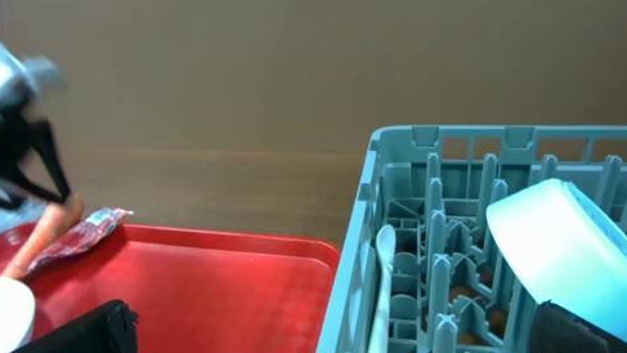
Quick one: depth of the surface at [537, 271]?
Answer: 9.3in
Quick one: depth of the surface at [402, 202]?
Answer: 18.3in
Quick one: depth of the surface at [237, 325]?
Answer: 13.9in
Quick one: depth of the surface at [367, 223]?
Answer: 12.4in
